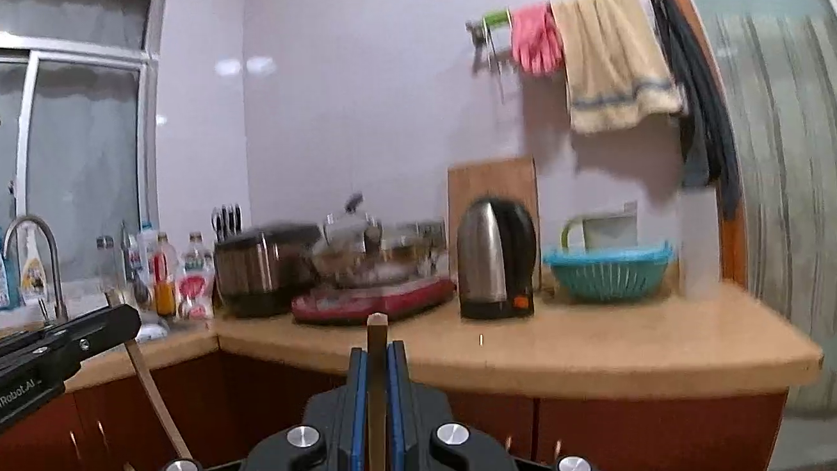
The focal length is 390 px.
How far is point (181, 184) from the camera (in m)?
1.41
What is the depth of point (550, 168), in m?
0.95
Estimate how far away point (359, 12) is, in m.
1.23
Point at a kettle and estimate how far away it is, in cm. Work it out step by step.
Position in the image: (494, 232)
Edge pixels: (496, 197), (496, 318)
Size in pixels = 318 - 197 = 121 px
True size ≈ 22.2 cm
Distance from the camera = focal length × true size / size in pixels = 390 × 22.2 / 121 = 71.6 cm
